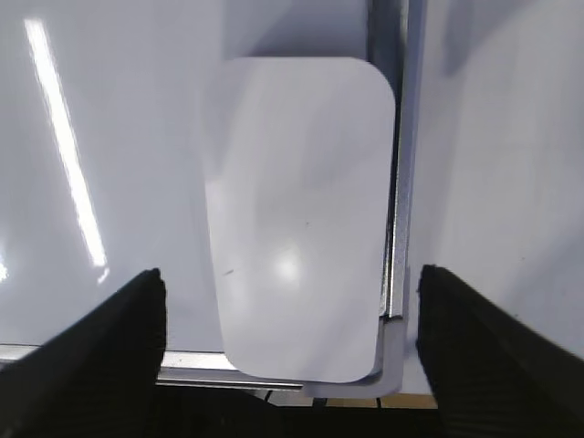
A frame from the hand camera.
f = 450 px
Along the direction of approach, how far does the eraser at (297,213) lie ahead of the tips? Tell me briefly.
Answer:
The eraser at (297,213): 4.2 centimetres.
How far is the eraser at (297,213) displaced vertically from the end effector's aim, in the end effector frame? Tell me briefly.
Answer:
Moving 0.5 centimetres up aligns it.
